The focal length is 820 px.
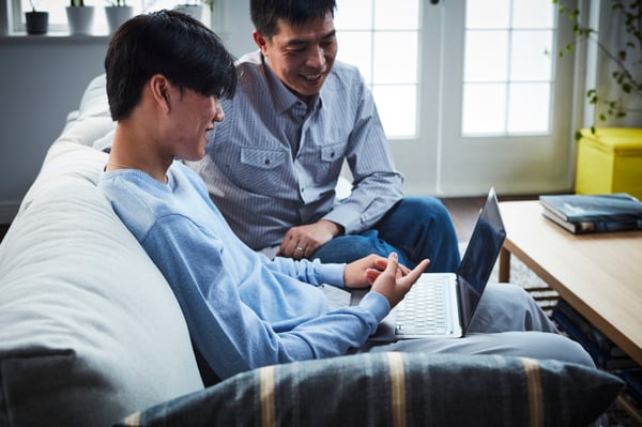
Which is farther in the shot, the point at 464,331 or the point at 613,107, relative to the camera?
the point at 613,107

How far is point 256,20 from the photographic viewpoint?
206cm

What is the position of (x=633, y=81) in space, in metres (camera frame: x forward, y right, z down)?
(4.19, 1.61, -0.68)

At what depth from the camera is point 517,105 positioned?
14.2 ft

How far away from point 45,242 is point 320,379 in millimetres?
445

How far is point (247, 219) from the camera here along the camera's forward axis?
2.13 metres

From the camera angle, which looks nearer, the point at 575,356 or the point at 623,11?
the point at 575,356

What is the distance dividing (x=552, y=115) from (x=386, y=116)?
905 millimetres

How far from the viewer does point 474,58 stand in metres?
4.24

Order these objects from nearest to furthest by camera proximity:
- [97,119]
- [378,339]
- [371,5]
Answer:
[378,339]
[97,119]
[371,5]

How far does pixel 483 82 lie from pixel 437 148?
0.41 m

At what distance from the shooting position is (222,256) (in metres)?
1.34

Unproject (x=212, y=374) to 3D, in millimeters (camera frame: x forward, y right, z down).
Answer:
(1270, -169, 250)

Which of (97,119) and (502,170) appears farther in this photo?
(502,170)

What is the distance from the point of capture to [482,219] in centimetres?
173

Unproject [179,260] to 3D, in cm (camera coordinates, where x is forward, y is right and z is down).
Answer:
(118, -20, 7)

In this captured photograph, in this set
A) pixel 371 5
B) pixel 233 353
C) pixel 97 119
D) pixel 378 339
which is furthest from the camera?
pixel 371 5

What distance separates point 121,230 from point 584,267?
4.61 feet

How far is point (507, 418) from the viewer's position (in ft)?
2.39

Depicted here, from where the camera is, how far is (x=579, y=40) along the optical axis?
14.0ft

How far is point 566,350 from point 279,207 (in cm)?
97

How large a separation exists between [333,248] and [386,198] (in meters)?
0.29

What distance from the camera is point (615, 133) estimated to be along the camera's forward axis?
4074 millimetres
